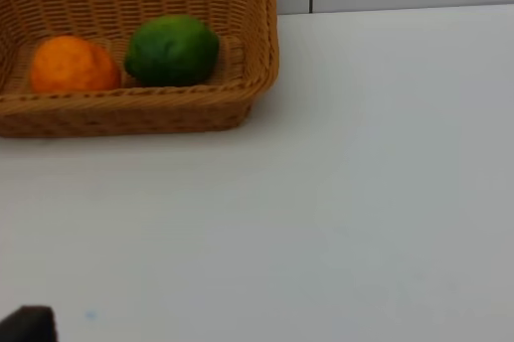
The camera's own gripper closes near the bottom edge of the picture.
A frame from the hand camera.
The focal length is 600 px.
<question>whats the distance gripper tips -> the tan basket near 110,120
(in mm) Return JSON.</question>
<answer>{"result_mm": 437}</answer>
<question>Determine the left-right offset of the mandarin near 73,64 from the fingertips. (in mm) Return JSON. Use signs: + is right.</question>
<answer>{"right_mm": -154}</answer>
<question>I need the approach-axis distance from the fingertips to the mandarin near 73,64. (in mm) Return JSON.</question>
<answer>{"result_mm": 408}</answer>
